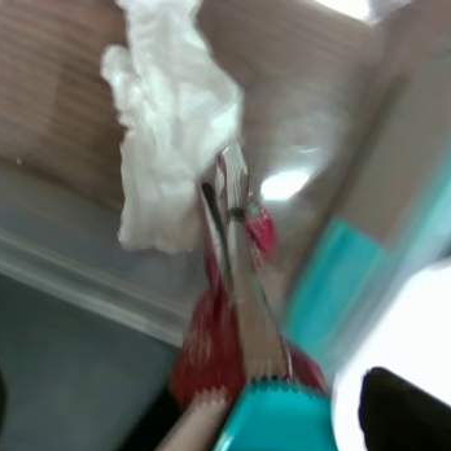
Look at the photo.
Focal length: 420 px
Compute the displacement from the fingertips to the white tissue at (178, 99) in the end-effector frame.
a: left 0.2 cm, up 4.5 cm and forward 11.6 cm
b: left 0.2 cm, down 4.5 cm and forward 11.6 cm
a
